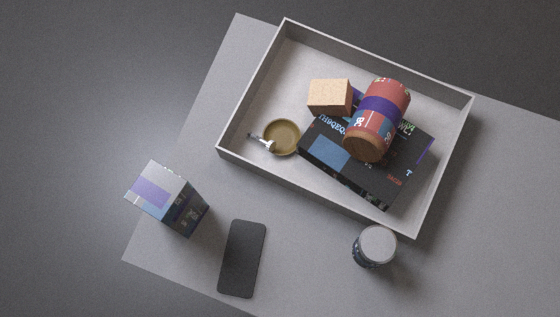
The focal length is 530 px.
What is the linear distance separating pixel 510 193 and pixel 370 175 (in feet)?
0.933

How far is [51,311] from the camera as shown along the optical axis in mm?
1675

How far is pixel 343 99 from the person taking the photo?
0.968 m

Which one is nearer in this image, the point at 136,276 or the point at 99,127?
the point at 136,276

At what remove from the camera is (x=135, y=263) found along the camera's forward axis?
101.5 centimetres

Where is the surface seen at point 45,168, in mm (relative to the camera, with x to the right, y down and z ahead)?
(-793, 32, 1805)

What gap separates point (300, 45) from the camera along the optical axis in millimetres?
1126

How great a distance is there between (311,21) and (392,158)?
1063 millimetres

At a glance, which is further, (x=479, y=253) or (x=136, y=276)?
(x=136, y=276)

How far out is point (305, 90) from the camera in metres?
1.097

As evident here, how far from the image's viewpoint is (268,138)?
1066 mm

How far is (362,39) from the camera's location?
1.897 m

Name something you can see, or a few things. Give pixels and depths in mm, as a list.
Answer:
- jar (376,119): 929 mm
- can (374,247): 888 mm
- bolt (268,144): 1027 mm
- phone (242,259): 1003 mm

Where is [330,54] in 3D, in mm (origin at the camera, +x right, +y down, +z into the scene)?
(105, -217, 1112)

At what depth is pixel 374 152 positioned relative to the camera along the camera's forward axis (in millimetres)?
933

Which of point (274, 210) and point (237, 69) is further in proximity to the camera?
point (237, 69)

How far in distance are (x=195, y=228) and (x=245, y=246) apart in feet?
0.341

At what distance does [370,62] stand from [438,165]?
9.61 inches
